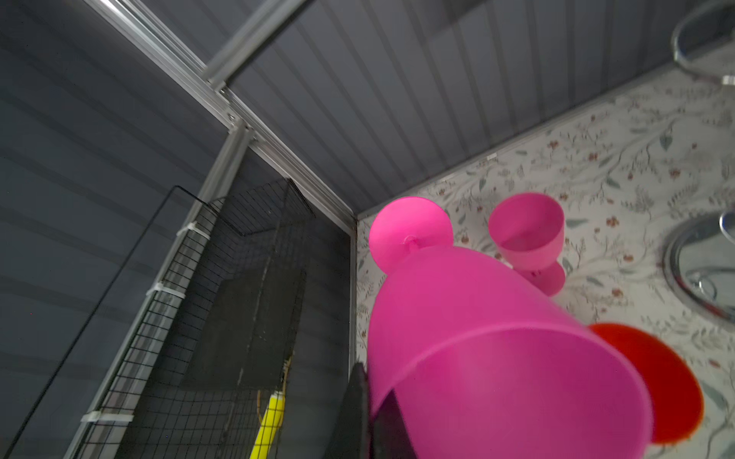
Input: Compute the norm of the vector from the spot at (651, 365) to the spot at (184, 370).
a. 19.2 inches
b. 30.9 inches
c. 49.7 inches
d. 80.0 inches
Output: a. 19.2 inches
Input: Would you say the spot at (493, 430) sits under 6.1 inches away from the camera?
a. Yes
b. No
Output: a. Yes
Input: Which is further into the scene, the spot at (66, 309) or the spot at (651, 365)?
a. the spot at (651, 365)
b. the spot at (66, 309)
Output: b. the spot at (66, 309)
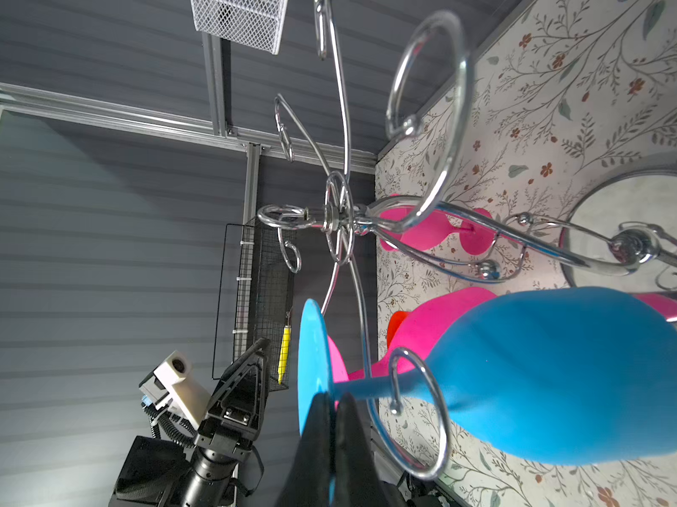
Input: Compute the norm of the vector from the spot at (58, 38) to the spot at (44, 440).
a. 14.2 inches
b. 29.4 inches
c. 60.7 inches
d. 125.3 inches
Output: b. 29.4 inches
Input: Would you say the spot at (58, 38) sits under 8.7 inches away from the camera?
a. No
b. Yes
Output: a. No
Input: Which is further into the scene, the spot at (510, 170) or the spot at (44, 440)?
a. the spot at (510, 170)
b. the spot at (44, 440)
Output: b. the spot at (44, 440)
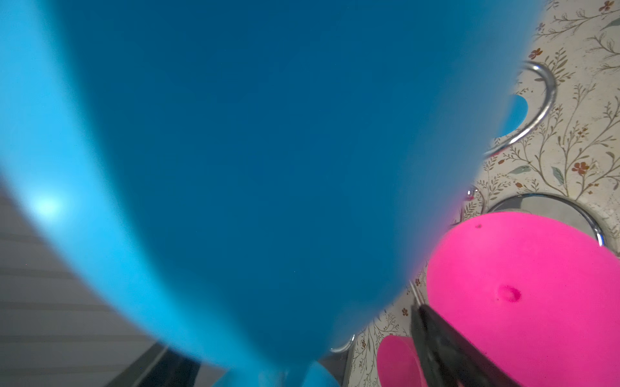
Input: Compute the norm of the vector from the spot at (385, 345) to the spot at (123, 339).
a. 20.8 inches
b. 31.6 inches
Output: a. 20.8 inches
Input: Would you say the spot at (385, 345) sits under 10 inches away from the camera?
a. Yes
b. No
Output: b. No
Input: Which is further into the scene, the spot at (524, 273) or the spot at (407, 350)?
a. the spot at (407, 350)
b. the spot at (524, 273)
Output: a. the spot at (407, 350)
